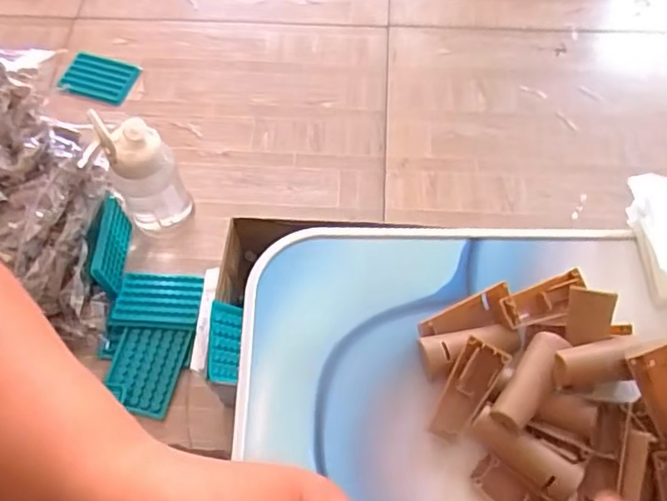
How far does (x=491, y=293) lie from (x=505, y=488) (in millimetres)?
91

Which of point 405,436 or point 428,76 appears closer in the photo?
point 405,436

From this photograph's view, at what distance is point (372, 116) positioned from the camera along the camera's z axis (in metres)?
1.044

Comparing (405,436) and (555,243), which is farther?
(555,243)

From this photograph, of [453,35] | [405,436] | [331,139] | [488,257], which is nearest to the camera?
[405,436]

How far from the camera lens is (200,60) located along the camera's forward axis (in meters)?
1.089

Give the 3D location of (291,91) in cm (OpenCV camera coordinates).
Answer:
(-7.4, -28.1, 105.7)

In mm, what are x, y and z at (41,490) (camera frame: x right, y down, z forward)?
(-99, 82, 204)

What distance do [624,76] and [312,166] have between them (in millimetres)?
589

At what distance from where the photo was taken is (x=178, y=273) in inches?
35.43

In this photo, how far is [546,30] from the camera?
1.108 m

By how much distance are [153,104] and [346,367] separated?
0.869 meters

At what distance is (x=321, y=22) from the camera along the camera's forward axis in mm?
1132

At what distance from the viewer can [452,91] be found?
1050 mm

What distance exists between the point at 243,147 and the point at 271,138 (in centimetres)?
5.0

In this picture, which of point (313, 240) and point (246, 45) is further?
point (246, 45)

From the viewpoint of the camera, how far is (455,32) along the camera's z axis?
112.8 centimetres

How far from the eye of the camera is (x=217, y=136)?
102.1 centimetres

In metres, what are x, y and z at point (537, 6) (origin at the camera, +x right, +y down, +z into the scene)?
(0.379, -0.453, 1.112)

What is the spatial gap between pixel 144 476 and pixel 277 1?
3.687ft

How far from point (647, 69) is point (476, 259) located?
3.137ft

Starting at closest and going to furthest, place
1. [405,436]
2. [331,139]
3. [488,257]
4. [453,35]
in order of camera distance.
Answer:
[405,436]
[488,257]
[331,139]
[453,35]

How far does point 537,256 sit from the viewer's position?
0.327 metres
